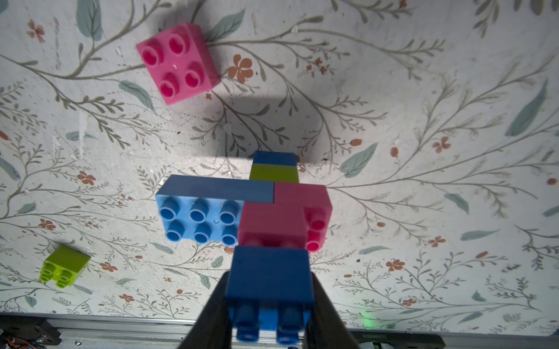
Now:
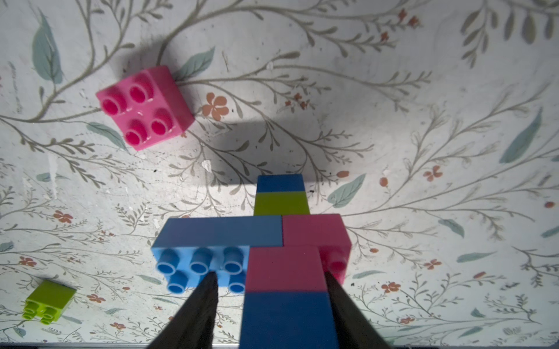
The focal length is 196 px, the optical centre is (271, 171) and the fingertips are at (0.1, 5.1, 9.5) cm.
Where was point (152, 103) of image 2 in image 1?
[188, 55]
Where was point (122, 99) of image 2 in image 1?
[160, 50]
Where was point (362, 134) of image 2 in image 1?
[377, 101]
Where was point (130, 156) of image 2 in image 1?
[156, 117]
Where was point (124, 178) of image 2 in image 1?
[148, 140]
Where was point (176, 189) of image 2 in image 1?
[196, 152]
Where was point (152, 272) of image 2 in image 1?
[165, 240]
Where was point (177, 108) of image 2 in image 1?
[207, 64]
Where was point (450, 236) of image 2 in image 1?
[455, 211]
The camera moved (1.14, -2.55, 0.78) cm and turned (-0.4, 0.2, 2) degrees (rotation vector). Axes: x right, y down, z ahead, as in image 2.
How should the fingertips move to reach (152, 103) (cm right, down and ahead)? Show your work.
Match in image 1: (188, 55)
Lens distortion: small, but non-square pixels can throw off triangulation
Depth by eye ≈ 9.8 cm
Right of the camera ≈ -5.9 cm
Down from the camera ≈ -3.2 cm
Offset = (right, down, depth) - fingertips = (-5.9, -3.2, 9.8) - (0.1, 5.1, 9.5) = (-6.0, -8.3, 0.3) cm
If I closed now, would that point be between the fingertips? no
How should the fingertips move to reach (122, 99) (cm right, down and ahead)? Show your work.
Match in image 1: (160, 50)
Lens distortion: small
Corrected for the turn = (160, 50) rotated by (0.4, -0.2, -2) degrees = (154, 52)
Shift in y = 52 - 99 = -47 px
Pixels from centre = 52 - 171 = -119 px
Depth = (focal length * move down - pixels from centre * move ahead) / shift = (196 * (-2.55) - (-119) * 0.78) / (-47) = (-499.8 - (-92.82)) / (-47) = -406.98 / (-47) = 8.7 cm
Right of the camera ≈ -6.6 cm
Down from the camera ≈ -3.0 cm
Offset = (right, down, depth) - fingertips = (-6.6, -3.0, 8.7) - (0.1, 5.1, 9.5) = (-6.7, -8.1, -0.8) cm
If I closed now, would that point be between the fingertips? no
